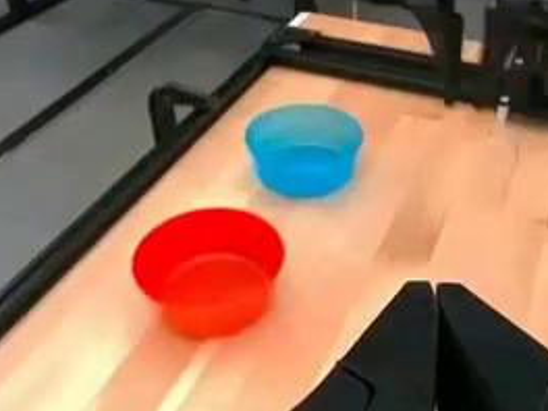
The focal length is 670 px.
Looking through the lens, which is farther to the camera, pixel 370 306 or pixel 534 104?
pixel 534 104

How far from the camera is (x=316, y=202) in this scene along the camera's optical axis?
0.668 metres

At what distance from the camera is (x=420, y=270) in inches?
23.02

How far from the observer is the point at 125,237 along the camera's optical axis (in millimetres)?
637

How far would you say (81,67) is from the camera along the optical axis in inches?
105.82

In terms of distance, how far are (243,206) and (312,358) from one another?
0.644 ft

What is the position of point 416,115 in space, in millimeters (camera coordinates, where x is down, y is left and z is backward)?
(-108, -171, -790)

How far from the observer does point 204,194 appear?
0.684 metres

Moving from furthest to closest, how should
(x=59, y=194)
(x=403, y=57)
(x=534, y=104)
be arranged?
(x=59, y=194) > (x=403, y=57) > (x=534, y=104)

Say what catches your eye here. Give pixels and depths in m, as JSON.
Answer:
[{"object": "teal bowl", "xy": [304, 150], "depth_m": 0.699}]

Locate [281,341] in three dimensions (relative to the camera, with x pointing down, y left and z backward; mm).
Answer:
(106, -7, -534)

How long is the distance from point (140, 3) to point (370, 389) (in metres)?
3.307

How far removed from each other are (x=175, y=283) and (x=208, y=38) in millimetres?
2412

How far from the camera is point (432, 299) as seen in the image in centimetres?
9.5

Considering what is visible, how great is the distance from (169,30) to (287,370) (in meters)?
2.599

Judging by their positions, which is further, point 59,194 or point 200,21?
point 200,21

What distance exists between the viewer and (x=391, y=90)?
0.837 meters

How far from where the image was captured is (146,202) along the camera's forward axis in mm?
678
